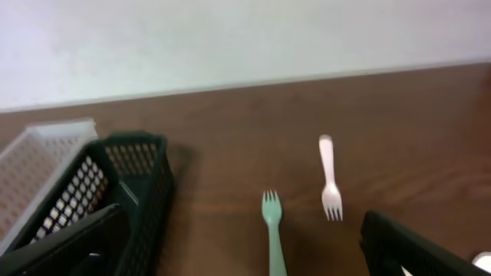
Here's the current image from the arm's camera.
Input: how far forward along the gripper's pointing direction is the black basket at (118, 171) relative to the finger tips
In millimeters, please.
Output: 262 millimeters.
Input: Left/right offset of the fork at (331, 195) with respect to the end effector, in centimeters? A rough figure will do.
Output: 12 centimeters right.
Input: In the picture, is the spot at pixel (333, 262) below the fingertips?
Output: Yes.
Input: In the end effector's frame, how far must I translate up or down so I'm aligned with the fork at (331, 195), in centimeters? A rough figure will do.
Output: 14 centimeters down.
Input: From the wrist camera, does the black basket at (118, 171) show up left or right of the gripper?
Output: Left.
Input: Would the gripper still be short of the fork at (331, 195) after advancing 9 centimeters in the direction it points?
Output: Yes.
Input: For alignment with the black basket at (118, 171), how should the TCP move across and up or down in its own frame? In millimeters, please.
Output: 200 millimeters left, 142 millimeters down.
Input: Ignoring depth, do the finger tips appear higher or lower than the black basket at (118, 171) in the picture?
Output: Lower.
